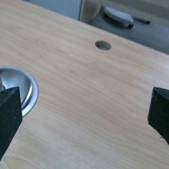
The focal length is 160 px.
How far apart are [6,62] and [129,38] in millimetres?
1603

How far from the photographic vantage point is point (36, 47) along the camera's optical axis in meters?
0.41

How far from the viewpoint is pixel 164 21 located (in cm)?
131.3

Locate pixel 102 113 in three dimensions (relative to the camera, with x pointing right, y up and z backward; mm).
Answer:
(34, -56, -311)

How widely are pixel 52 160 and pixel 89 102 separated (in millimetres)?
131

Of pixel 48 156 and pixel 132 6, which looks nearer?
pixel 48 156

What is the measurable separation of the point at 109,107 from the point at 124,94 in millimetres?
55

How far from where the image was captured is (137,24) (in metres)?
2.00

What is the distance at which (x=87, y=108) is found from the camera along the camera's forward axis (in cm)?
31.1

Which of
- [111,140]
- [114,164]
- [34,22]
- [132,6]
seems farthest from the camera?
[132,6]

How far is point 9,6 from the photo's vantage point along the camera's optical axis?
535 millimetres

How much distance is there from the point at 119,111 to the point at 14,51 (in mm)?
289

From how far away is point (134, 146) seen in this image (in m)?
0.28

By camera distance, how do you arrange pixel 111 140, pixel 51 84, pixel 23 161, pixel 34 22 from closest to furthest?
pixel 23 161 < pixel 111 140 < pixel 51 84 < pixel 34 22

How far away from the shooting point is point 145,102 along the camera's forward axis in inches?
13.75

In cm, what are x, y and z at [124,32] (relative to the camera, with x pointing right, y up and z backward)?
(45.1, 59.5, -182.3)

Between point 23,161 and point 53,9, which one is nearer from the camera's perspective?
point 23,161

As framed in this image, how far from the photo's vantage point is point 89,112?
307 mm

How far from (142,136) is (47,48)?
30.8cm

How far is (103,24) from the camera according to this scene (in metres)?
1.86

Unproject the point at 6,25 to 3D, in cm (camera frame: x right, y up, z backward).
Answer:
(-23.7, 17.9, -45.5)

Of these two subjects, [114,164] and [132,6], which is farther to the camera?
[132,6]

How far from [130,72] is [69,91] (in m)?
0.17
